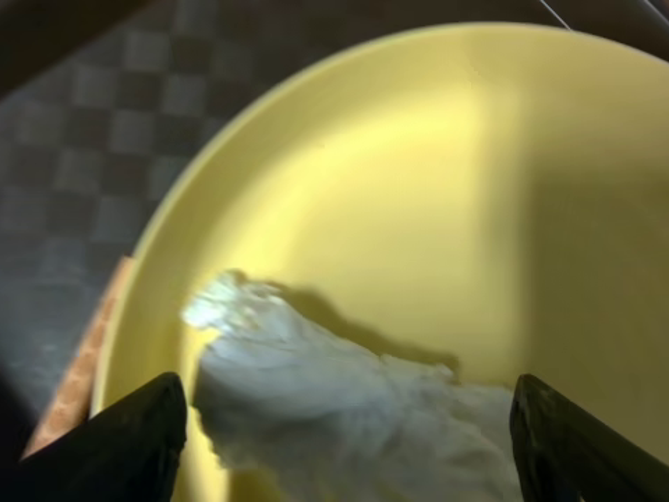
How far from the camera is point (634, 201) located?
0.431ft

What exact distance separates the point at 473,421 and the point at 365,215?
0.197 ft

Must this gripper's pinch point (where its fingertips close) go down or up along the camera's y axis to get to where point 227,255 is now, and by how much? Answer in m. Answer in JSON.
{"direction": "up", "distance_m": 0.033}

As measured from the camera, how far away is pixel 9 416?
0.12 m

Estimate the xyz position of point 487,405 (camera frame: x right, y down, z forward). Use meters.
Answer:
(0.039, 0.039, 0.114)

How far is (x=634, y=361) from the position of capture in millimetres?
124

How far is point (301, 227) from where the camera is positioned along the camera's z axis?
0.12m

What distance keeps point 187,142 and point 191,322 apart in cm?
5.2

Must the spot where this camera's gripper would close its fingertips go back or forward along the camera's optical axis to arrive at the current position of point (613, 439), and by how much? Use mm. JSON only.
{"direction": "back", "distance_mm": 26}

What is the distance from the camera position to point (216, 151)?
110mm

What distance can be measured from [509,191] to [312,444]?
0.285 ft

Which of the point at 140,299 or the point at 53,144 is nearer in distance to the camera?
the point at 140,299

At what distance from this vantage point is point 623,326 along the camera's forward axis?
0.13 m

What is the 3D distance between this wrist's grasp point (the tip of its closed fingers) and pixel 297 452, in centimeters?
2.4

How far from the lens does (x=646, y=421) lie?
12.1cm

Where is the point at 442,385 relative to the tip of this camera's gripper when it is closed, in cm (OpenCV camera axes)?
(2.6, 0.0, 2.0)

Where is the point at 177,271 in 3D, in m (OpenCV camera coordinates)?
(-0.039, 0.005, 0.113)

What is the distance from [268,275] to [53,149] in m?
0.07

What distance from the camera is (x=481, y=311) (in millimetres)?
123

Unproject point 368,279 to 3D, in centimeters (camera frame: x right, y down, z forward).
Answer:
(0.9, 0.8, 12.3)

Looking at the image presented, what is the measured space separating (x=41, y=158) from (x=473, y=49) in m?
0.12

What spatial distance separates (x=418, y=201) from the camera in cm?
12.6

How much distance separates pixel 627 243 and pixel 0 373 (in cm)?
17.6

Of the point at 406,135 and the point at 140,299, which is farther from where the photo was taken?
the point at 406,135
